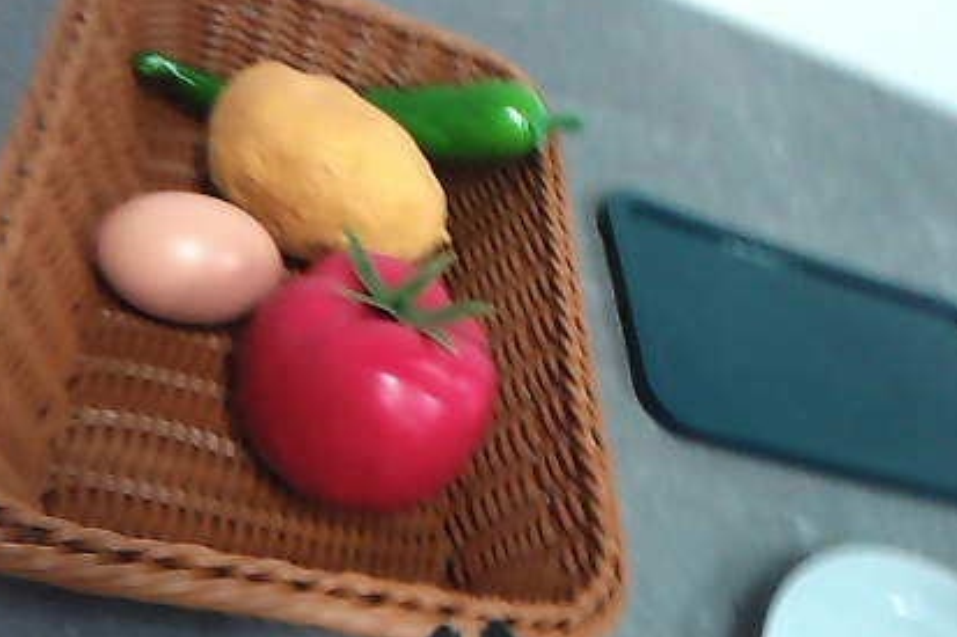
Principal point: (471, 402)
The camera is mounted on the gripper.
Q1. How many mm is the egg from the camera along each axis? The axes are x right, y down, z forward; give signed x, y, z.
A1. [-91, -47, 337]

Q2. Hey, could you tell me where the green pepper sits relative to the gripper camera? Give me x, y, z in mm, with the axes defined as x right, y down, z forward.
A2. [-5, -113, 424]

